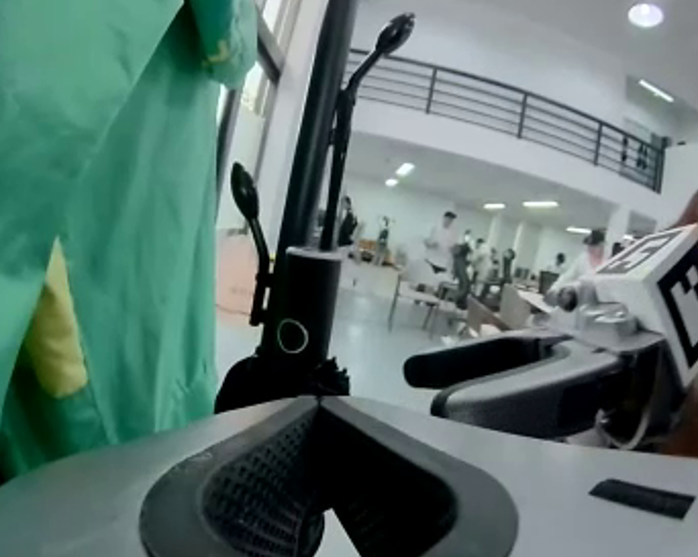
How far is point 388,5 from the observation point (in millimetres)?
3544

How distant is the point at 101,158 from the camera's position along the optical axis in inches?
5.61

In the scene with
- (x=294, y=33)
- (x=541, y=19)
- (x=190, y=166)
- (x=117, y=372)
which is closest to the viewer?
(x=117, y=372)

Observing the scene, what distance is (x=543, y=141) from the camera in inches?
157.81

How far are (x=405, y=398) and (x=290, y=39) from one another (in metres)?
3.79

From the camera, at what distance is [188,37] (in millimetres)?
185

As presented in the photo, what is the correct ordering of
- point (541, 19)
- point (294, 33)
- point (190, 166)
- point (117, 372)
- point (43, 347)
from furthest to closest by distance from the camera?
point (541, 19)
point (294, 33)
point (190, 166)
point (117, 372)
point (43, 347)

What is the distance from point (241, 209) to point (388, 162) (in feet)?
14.70

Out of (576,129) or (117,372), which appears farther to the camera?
(576,129)

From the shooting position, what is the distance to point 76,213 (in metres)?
0.13

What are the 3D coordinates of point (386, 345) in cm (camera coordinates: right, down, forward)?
(36.7, 65.1, 298.3)

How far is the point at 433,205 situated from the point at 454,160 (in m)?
0.72

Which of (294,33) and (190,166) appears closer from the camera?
(190,166)

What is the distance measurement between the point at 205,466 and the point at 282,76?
3.76m

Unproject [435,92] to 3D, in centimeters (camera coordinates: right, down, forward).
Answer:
(129.5, -259.9, 390.7)

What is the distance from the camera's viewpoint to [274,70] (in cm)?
281.2

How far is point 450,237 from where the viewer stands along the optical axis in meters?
4.10

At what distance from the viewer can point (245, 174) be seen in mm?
195

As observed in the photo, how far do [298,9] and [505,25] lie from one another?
10.302ft

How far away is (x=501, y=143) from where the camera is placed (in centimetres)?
402.7

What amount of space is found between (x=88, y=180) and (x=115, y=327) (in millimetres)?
106

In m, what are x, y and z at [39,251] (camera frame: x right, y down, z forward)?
(-0.073, -0.005, 0.052)
